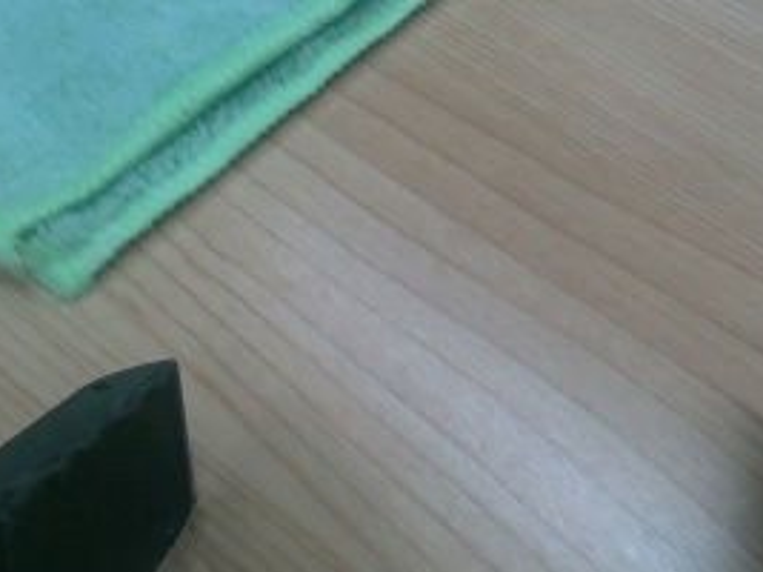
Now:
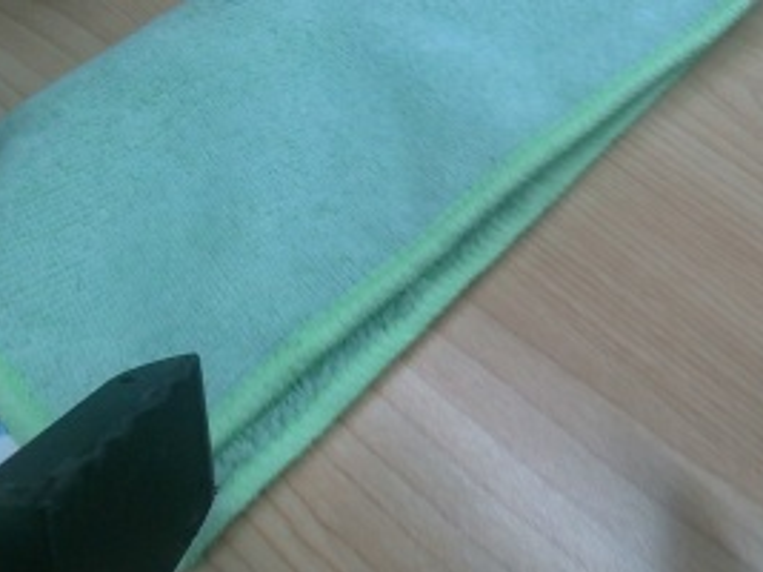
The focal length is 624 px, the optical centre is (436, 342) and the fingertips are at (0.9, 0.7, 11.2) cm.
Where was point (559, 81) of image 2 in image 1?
out of view
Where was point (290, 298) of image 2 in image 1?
[185, 46]
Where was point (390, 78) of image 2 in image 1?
out of view
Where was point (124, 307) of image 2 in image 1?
[18, 68]
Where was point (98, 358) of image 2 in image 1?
out of view
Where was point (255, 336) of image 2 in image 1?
[148, 77]
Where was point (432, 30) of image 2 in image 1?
out of view
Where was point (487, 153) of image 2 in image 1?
out of view
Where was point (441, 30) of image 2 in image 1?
out of view
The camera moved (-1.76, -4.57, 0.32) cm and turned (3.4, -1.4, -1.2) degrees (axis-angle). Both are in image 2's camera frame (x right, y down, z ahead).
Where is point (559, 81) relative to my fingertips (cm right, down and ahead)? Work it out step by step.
Same point in image 1: out of view, so can't triangulate
Depth: about 16.0 cm
Right of the camera = (x - centre x) * depth / focal length = (559 - 436) * 16.0 / 624 = 3.2 cm
Down from the camera = (y - centre y) * depth / focal length = (81 - 342) * 16.0 / 624 = -6.7 cm
From the fingertips = (right, down, depth) - fingertips = (3.2, -6.7, 16.0) - (0.9, 0.7, 11.2) = (2.3, -7.4, 4.8) cm
If I closed now, would that point be between the fingertips? no
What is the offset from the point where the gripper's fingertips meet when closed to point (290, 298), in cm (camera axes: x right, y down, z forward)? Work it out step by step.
Same point in image 1: (185, 46)
Lens distortion: small
Corrected for the turn = (185, 46) rotated by (-3.4, 1.4, 1.2) degrees = (214, 88)
Shift in y = 88 - 298 = -210 px
Pixels from centre = 88 - 342 = -254 px
Depth = (focal length * move down - pixels from centre * move ahead) / shift = (624 * (-4.57) - (-254) * 0.32) / (-210) = (-2851.68 - (-81.28)) / (-210) = -2770.4 / (-210) = 13.2 cm
Right of the camera = (x - centre x) * depth / focal length = (290 - 436) * 13.2 / 624 = -3.1 cm
Down from the camera = (y - centre y) * depth / focal length = (298 - 342) * 13.2 / 624 = -0.9 cm
From the fingertips = (right, down, depth) - fingertips = (-3.1, -0.9, 13.2) - (0.9, 0.7, 11.2) = (-4.0, -1.6, 2.0) cm
If I closed now, would that point be between the fingertips? no
